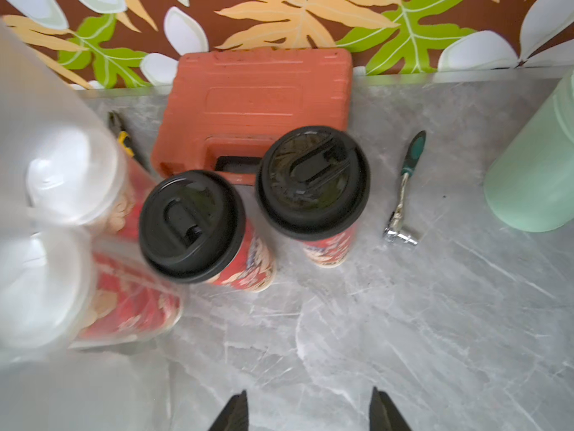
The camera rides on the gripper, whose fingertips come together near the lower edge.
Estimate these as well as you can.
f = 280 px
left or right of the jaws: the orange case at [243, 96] left
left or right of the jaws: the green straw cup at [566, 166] right
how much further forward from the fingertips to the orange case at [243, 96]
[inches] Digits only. 14.8
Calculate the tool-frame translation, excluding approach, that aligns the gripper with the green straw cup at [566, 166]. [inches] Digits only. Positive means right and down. 8.9, -1.6
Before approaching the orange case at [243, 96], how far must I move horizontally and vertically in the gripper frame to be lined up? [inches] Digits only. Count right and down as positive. -3.4, -3.6
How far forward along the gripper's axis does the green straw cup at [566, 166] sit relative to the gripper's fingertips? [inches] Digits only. 7.3
